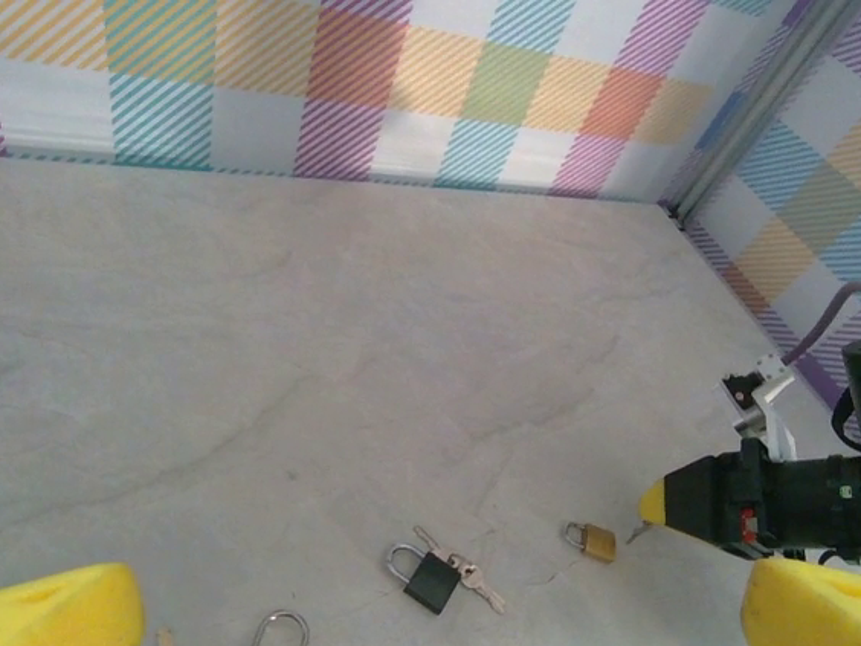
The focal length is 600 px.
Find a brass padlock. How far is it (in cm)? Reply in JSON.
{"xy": [596, 542], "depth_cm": 45.8}
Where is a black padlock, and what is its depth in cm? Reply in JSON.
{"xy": [434, 581], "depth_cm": 39.5}
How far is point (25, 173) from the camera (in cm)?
52.1
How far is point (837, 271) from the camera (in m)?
0.753
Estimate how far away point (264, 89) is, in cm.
58.0
